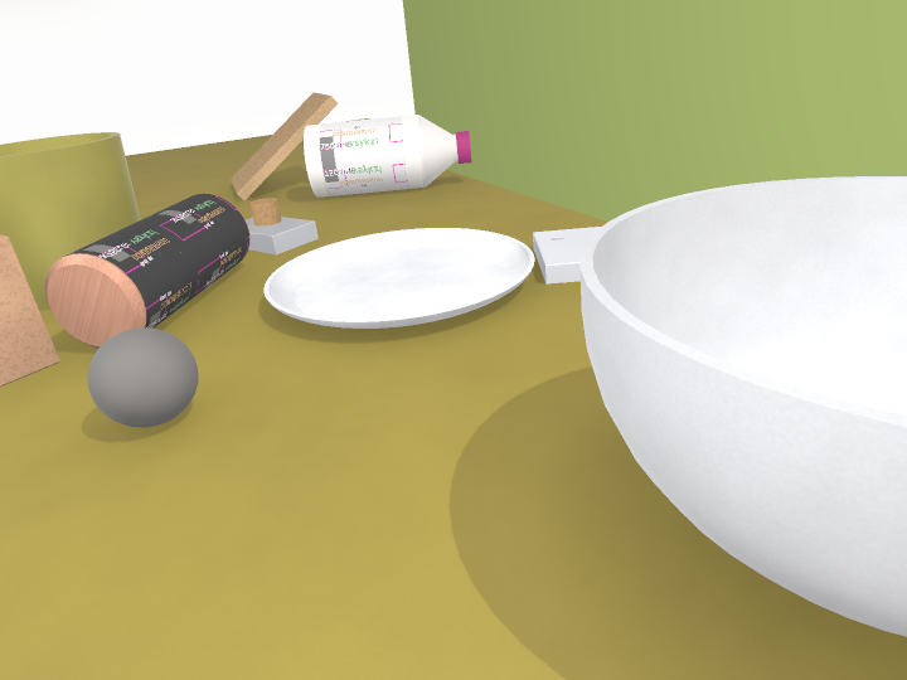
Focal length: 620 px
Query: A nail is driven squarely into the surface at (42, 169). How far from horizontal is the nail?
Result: roughly 4°
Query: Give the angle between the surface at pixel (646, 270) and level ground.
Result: roughly 82°
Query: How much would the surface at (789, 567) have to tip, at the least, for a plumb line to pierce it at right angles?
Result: roughly 64°
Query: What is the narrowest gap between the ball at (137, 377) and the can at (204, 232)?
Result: roughly 2.2 inches
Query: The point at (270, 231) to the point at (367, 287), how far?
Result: roughly 5.4 inches
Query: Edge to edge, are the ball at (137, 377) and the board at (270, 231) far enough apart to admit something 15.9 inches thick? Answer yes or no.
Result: no
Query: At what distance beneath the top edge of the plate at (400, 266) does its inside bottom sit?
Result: roughly 0.4 inches
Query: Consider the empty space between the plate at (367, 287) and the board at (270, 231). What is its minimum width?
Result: roughly 2.1 inches
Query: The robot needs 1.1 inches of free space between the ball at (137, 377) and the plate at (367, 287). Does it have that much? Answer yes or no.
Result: yes
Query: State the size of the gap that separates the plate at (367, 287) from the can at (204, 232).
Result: roughly 1.4 inches
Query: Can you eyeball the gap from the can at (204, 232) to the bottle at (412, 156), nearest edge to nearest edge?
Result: roughly 6.9 inches
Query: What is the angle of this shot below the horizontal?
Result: roughly 26°
